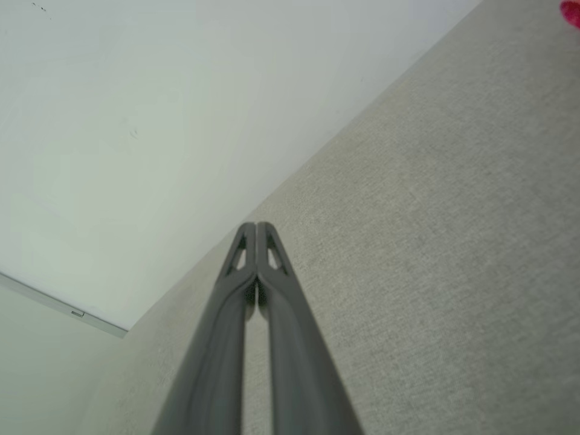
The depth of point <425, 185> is 244 millimetres.
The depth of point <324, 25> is 513 millimetres.
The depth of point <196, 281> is 465 millimetres.
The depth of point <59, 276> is 794 millimetres.
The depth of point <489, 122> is 239 millimetres.
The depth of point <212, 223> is 726 millimetres.
